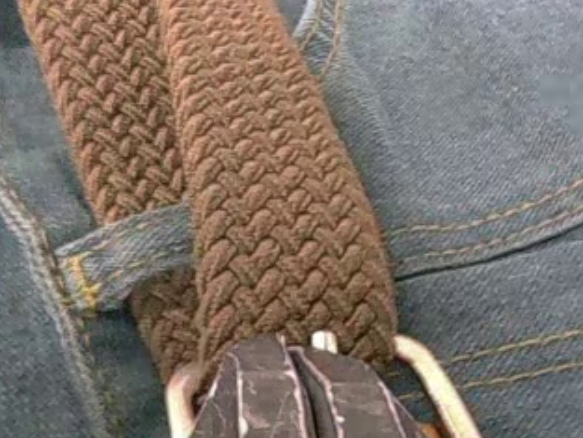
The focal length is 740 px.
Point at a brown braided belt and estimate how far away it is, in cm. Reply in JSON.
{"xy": [181, 86], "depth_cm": 12.7}
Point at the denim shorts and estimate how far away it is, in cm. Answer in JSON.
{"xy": [570, 51], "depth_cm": 17.9}
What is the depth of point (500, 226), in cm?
13.8
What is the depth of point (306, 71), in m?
0.139
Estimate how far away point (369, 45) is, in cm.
18.1
